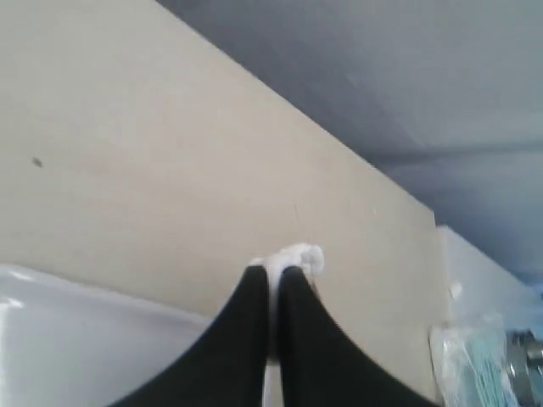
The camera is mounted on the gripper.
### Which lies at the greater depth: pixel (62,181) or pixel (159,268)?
Pixel (159,268).

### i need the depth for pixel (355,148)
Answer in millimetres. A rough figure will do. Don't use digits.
Eight hundred fifty-seven millimetres.

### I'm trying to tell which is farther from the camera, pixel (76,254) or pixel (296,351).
Pixel (76,254).

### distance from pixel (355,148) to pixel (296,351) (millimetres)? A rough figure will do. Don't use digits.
Eight hundred seven millimetres.

